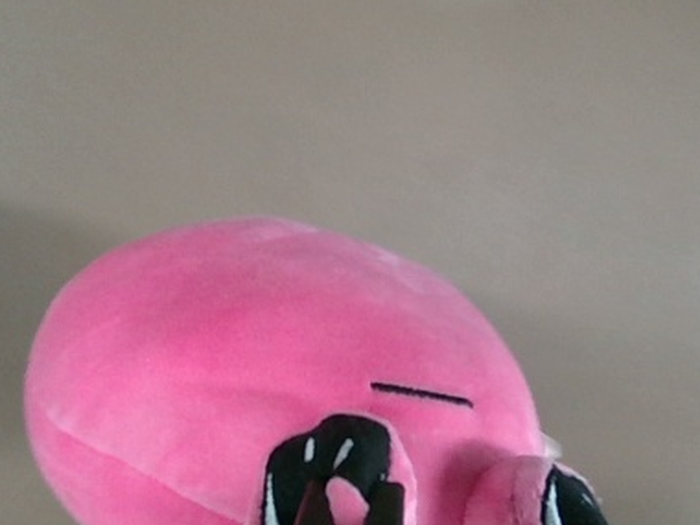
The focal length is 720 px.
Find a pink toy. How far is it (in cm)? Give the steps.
Pixel: (221, 363)
Edge pixels: (26, 387), (540, 435)
Apparent size = sqrt((540 - 26)^2 + (435 - 387)^2) = 516 px
Actual size ≈ 14.7 cm
Depth = focal length * actual size / apparent size = 720 * 14.7 / 516 = 20.5 cm
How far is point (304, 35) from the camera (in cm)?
53.6
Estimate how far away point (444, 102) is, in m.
0.586
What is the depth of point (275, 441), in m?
0.182
